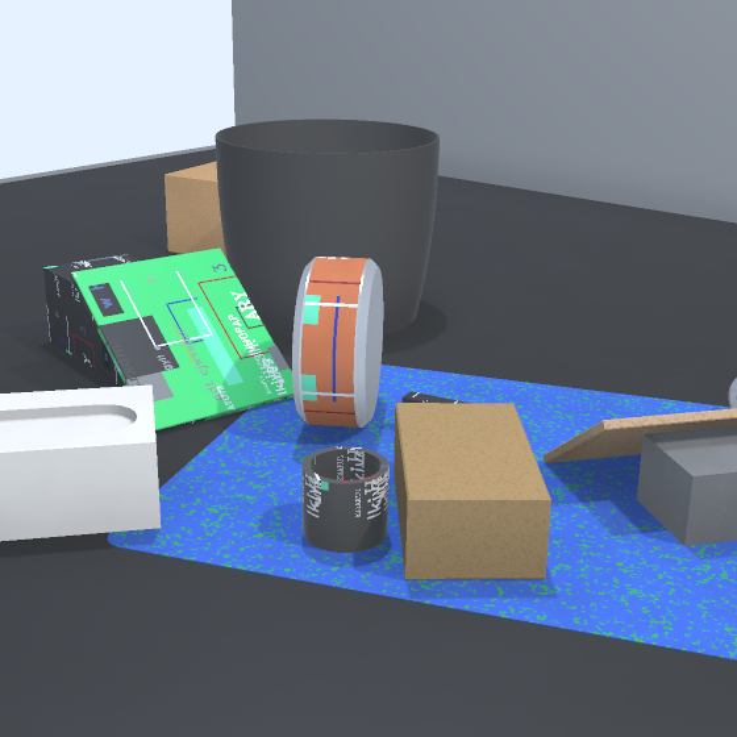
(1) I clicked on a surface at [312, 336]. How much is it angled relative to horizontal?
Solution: 68°
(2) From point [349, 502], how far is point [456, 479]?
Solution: 4.3 cm
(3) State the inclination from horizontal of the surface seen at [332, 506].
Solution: 90°
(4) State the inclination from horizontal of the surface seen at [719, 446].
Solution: 0°
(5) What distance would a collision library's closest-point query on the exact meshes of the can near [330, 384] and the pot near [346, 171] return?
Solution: 7.6 cm
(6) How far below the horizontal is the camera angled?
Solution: 20°
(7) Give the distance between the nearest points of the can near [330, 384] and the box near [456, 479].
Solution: 2.6 cm
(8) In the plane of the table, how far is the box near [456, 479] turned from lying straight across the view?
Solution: 89°
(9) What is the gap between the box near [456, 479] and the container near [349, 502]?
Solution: 0.5 cm
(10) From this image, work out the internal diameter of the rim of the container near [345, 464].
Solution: 2.9 cm
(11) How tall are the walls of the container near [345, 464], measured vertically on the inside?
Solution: 2.9 cm
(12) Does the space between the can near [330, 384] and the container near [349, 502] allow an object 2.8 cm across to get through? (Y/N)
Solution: Y
